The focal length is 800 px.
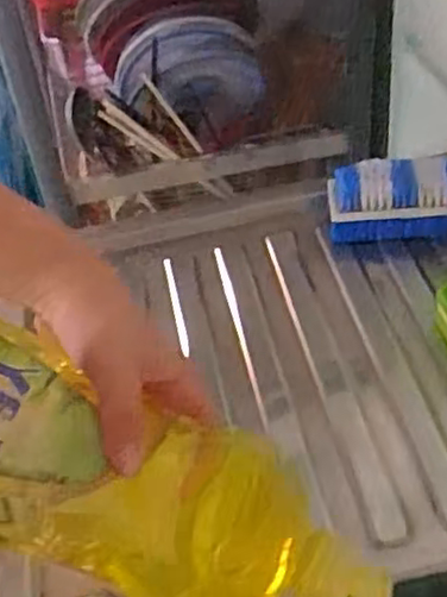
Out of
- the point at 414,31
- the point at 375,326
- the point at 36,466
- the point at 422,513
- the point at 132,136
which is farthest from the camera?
the point at 132,136

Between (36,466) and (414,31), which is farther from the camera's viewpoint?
(414,31)

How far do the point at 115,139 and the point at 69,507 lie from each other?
61.9 cm

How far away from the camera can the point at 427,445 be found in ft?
1.538

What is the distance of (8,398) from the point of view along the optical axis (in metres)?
0.333

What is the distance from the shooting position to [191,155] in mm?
917

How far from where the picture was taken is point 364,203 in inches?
23.29

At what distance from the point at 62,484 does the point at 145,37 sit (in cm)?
70.3

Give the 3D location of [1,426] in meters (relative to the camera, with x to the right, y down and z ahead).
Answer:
(-0.090, 0.052, 0.326)

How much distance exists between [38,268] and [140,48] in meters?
0.638

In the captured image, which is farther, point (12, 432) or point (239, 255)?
point (239, 255)

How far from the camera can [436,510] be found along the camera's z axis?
1.435ft

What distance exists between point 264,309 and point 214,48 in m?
0.428

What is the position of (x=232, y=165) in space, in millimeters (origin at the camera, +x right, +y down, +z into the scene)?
(11, -151, 918)

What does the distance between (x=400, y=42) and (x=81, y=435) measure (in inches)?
25.20

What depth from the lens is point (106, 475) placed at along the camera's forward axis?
324mm

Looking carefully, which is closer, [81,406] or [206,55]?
[81,406]

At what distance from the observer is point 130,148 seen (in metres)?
0.886

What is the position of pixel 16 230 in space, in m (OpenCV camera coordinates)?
(-0.090, -0.029, 0.350)

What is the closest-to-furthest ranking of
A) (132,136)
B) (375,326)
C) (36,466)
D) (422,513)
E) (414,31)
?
(36,466), (422,513), (375,326), (414,31), (132,136)

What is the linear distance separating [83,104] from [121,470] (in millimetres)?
602

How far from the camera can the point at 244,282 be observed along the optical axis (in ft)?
2.017

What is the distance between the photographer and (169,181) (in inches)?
35.89
